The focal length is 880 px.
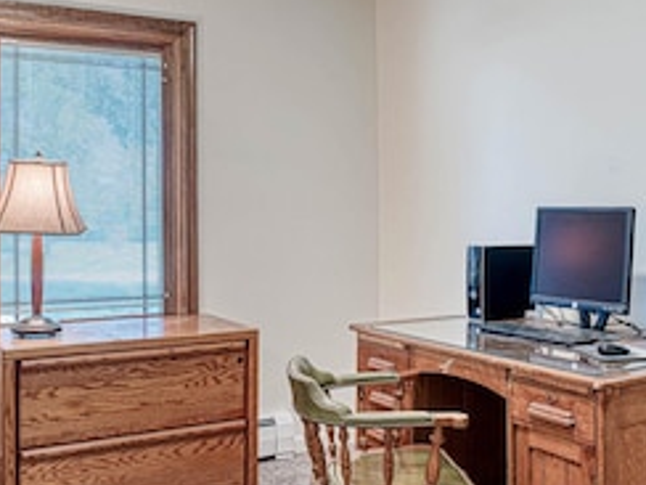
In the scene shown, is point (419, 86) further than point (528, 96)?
Yes

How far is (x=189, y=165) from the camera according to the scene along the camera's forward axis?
4.13 metres

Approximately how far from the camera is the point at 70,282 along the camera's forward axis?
3947 millimetres

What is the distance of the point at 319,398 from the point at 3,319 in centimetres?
195

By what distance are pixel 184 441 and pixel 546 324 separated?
1.45m

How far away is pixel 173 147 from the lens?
163 inches

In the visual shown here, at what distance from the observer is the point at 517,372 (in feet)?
8.29

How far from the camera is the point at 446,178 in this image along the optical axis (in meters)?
4.18

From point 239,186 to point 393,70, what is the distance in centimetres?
102

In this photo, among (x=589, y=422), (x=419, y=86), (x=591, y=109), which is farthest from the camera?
(x=419, y=86)

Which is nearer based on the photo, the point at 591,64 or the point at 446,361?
the point at 446,361

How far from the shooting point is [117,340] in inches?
130

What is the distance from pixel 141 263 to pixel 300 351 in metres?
0.93

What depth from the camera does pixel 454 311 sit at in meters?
4.15

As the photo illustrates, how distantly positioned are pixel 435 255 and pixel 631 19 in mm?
1507

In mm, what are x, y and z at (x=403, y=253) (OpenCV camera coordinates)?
(412, 50, 4490)

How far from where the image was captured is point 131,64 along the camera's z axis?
13.3 ft

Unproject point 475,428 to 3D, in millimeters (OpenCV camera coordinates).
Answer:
(550, 665, 3207)

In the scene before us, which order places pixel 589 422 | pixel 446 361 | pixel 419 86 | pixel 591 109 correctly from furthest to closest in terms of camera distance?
1. pixel 419 86
2. pixel 591 109
3. pixel 446 361
4. pixel 589 422

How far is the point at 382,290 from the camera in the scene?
4656mm

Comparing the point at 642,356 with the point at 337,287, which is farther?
the point at 337,287

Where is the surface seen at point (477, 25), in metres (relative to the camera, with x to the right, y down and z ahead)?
(0.70, -0.98, 3.94)

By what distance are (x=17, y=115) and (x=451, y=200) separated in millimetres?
1987
